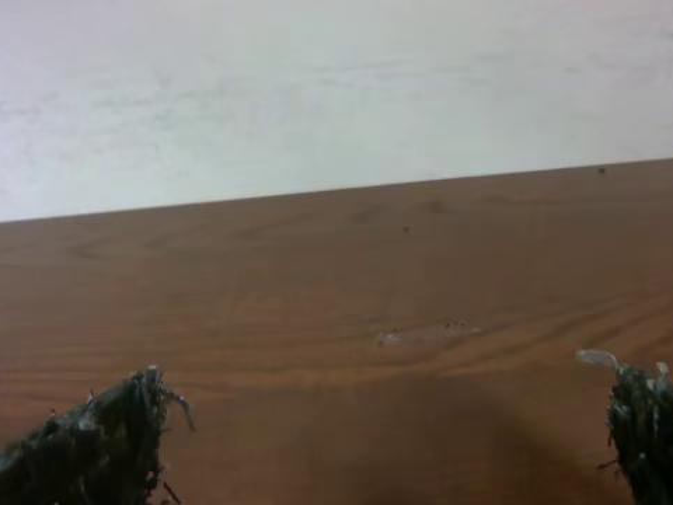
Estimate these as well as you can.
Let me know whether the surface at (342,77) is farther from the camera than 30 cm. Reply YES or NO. YES.
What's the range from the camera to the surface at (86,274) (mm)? Around 498 mm.
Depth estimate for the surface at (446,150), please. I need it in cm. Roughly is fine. Around 57 cm.
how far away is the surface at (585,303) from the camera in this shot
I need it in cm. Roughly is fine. Around 36 cm.
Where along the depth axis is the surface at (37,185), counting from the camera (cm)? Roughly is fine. Around 62 cm.
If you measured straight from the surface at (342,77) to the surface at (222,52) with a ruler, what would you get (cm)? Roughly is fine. Around 14 cm.
